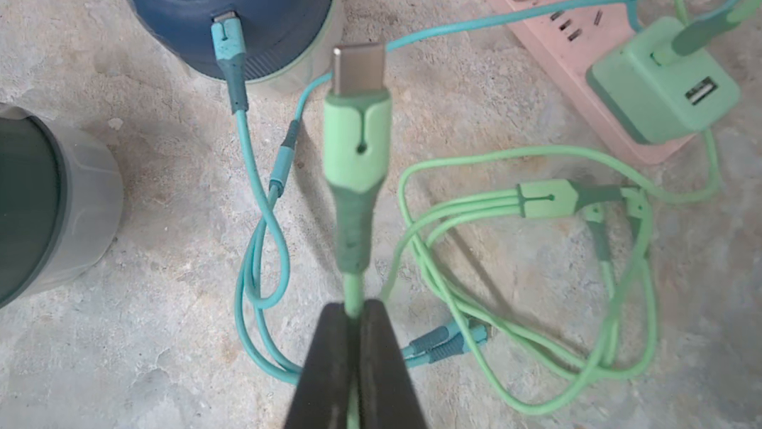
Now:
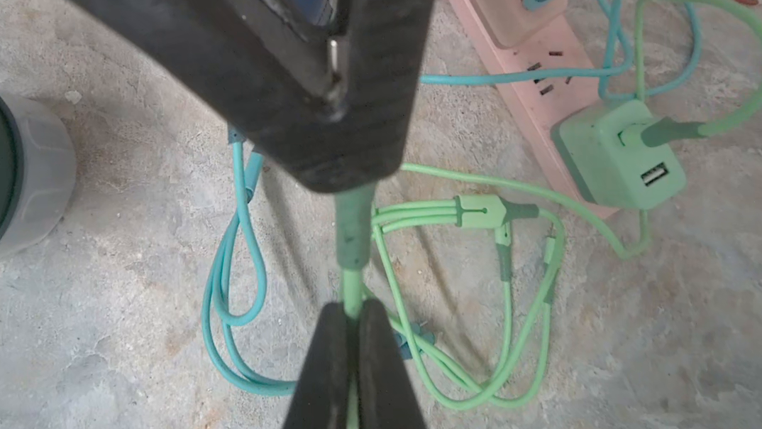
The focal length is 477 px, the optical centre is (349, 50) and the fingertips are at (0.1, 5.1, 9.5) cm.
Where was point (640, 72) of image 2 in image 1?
out of view
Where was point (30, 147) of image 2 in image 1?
[74, 166]
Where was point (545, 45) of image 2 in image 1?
out of view
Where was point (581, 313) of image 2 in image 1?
[660, 274]
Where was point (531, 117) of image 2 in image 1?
[562, 66]
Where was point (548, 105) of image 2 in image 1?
[580, 50]
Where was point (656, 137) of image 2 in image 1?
[689, 43]
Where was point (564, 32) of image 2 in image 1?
out of view
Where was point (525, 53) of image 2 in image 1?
[545, 2]
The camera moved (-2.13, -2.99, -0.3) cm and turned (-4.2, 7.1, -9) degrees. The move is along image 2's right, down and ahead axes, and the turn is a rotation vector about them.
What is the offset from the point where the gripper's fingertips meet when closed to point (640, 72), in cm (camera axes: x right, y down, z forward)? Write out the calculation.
Match in image 1: out of view, so can't triangulate
Depth by eye ≈ 26.8 cm
Right of the camera = (x - centre x) * depth / focal length = (640 - 349) * 26.8 / 477 = 16.3 cm
Down from the camera = (y - centre y) * depth / focal length = (72 - 50) * 26.8 / 477 = 1.2 cm
From the fingertips = (right, down, depth) - fingertips = (16.3, 1.2, 26.8) - (0.1, 5.1, 9.5) = (16.2, -3.9, 17.3) cm
Would the fingertips close on that exact spot? no
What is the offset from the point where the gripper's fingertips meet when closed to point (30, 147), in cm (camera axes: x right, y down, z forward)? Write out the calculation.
Match in image 1: (74, 166)
Lens distortion: small
Without the rotation = (74, 166) rotated by (4.2, -7.1, 9) degrees = (-21, 86)
Shift in y = 86 - 147 = -61 px
Pixels from centre = 86 - 50 = 36 px
Depth = (focal length * move down - pixels from centre * move ahead) / shift = (477 * (-2.99) - 36 * (-0.3)) / (-61) = (-1426.23 - (-10.8)) / (-61) = -1415.43 / (-61) = 23.2 cm
Right of the camera ≈ -15.5 cm
Down from the camera ≈ 4.4 cm
From the fingertips = (right, down, depth) - fingertips = (-15.5, 4.4, 23.2) - (0.1, 5.1, 9.5) = (-15.6, -0.7, 13.7) cm
Would the fingertips close on that exact spot? no
